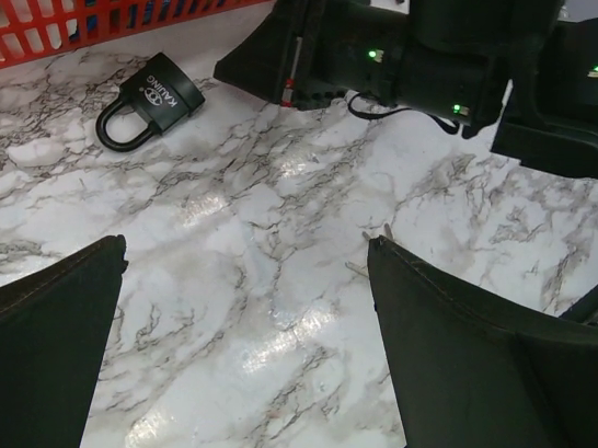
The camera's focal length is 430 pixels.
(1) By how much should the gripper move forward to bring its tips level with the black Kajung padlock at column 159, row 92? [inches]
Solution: 8.2
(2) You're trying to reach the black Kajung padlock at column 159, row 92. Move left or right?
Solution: left
